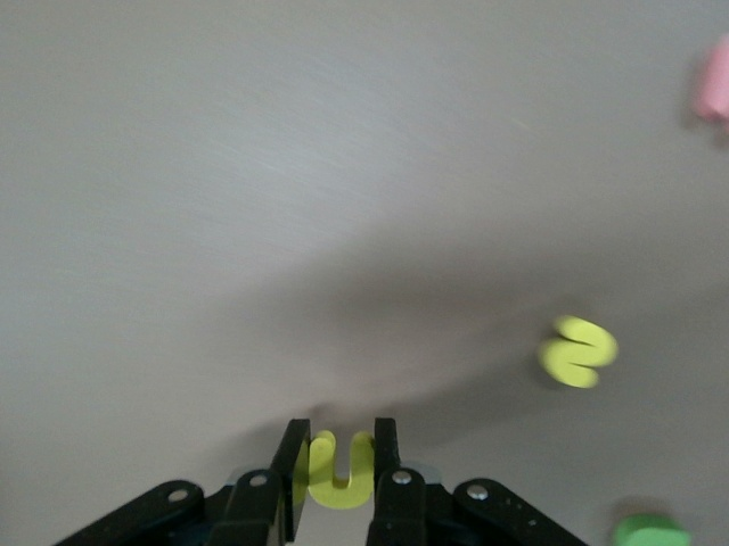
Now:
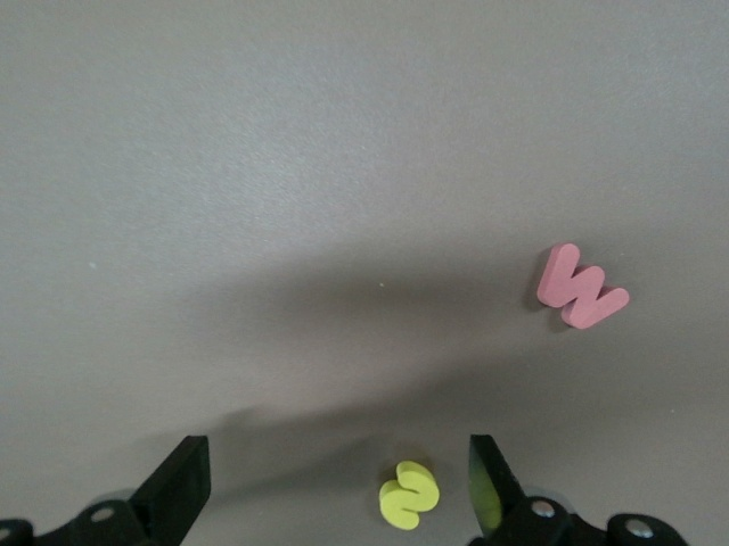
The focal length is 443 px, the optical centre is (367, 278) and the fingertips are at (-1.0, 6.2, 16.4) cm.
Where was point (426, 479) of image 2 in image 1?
[596, 332]
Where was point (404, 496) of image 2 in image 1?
[573, 349]
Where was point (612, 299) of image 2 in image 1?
out of view
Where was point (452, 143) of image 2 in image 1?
out of view
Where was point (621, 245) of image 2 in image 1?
out of view
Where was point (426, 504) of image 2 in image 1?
[604, 358]
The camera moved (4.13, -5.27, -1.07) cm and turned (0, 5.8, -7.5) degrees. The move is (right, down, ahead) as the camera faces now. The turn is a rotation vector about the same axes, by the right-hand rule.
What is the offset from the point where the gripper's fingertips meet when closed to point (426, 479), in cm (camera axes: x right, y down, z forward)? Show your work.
In image 1: (596, 332)
Lens distortion: small
Corrected for the turn = (596, 332) rotated by (0, -5.8, 7.5) degrees = (534, 355)
Parallax in y = 355 - 479 = -124 px
Pixels from centre = 355 - 278 = 77 px
Depth = (focal length * move down - pixels from centre * move ahead) / parallax = (443 * (-5.27) - 77 * (-1.07)) / (-124) = (-2334.61 - (-82.39)) / (-124) = -2252.22 / (-124) = 18.2 cm
Right of the camera = (x - centre x) * depth / focal length = (426 - 367) * 18.2 / 443 = 2.4 cm
Down from the camera = (y - centre y) * depth / focal length = (479 - 278) * 18.2 / 443 = 8.3 cm
Offset = (right, down, depth) - fingertips = (2.4, 8.3, 18.2) - (-1.0, 6.2, 16.4) = (3.4, 2.1, 1.8) cm
Would closing now pinch that exact spot? no
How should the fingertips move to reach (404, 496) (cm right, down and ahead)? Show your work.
In image 1: (573, 349)
Lens distortion: small
Corrected for the turn = (573, 349) rotated by (0, -5.8, 7.5) degrees = (510, 369)
Parallax in y = 369 - 496 = -127 px
Pixels from centre = 369 - 278 = 91 px
Depth = (focal length * move down - pixels from centre * move ahead) / parallax = (443 * (-5.27) - 91 * (-1.07)) / (-127) = (-2334.61 - (-97.37)) / (-127) = -2237.24 / (-127) = 17.6 cm
Right of the camera = (x - centre x) * depth / focal length = (404 - 367) * 17.6 / 443 = 1.5 cm
Down from the camera = (y - centre y) * depth / focal length = (496 - 278) * 17.6 / 443 = 8.7 cm
Offset = (right, down, depth) - fingertips = (1.5, 8.7, 17.6) - (-1.0, 6.2, 16.4) = (2.5, 2.5, 1.2) cm
Would closing now pinch that exact spot? no
